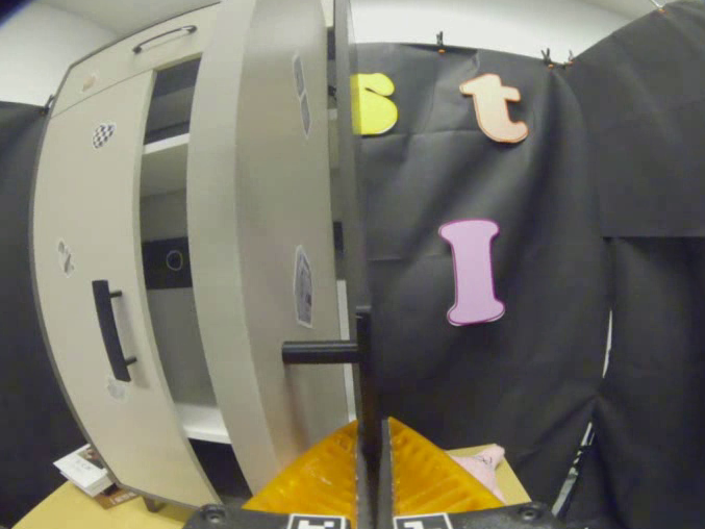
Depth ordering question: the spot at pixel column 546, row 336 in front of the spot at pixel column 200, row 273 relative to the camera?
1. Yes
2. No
2.
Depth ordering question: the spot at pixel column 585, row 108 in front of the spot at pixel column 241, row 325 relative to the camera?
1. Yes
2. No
2.
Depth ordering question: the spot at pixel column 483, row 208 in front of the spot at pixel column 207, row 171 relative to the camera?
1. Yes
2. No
2.
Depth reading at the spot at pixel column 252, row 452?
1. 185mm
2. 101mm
2.
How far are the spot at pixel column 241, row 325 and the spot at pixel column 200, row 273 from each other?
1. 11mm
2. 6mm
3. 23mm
3.
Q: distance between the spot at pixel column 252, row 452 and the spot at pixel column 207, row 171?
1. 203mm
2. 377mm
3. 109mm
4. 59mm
3.
